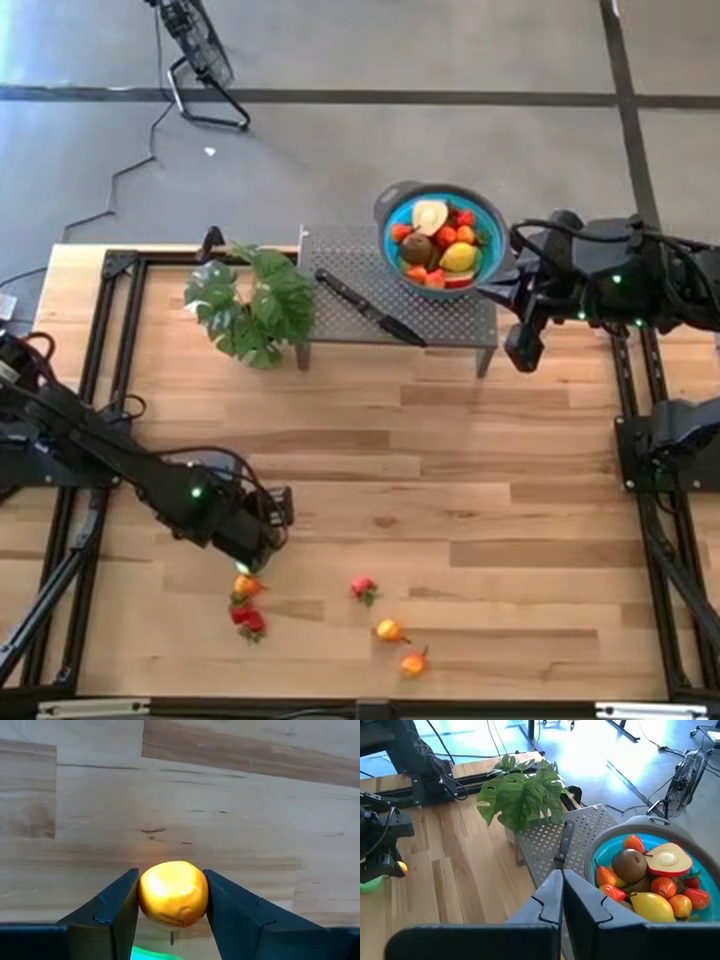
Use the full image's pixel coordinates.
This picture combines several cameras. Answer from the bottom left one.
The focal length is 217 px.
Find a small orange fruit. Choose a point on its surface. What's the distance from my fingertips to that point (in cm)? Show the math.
Where the fingertips would meet: at (169, 879), depth: about 11.0 cm
Small orange fruit: at (173, 892), depth: about 8.3 cm
Forward = object depth - fingertip depth = 8.3 - 11.0 = -2.7 cm
Right of the fingertips: about 0.0 cm
Down from the fingertips: about 0.1 cm
Total distance = sqrt(forward^2 + right^2 + down^2) = sqrt((-2.7)^2 + 0.0^2 + 0.1^2) = 2.7 cm
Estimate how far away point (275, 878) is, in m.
0.14
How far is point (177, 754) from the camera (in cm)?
10.9
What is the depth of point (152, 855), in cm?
11.6
